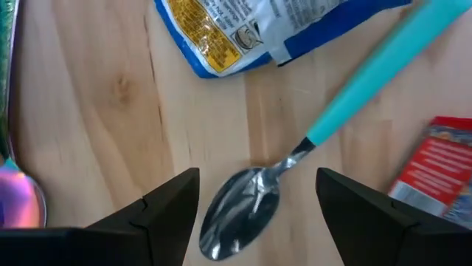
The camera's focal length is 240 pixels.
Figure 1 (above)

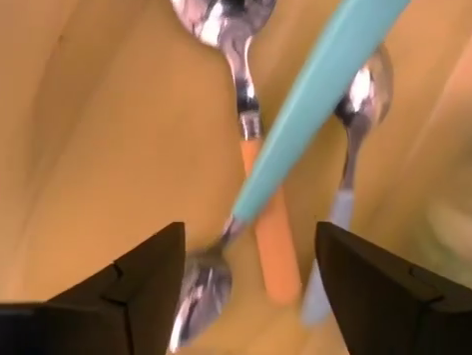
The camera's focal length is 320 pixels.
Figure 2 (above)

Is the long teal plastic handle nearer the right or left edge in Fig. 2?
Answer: right
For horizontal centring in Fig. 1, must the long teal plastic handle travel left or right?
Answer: left
